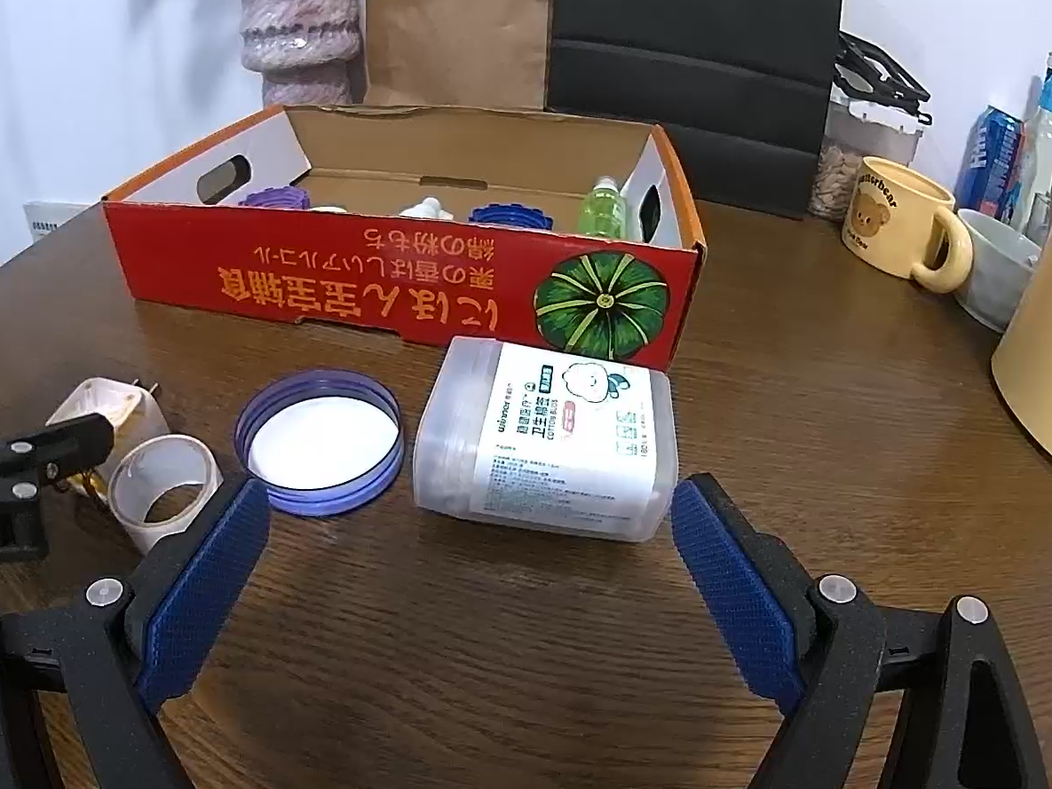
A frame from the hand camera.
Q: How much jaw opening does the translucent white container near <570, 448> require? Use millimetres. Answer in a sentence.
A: I'd estimate 82 millimetres.
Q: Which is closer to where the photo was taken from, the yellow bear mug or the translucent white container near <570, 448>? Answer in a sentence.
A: The translucent white container is nearer the lens.
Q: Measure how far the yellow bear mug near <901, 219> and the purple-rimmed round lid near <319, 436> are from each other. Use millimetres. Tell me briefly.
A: About 439 millimetres.
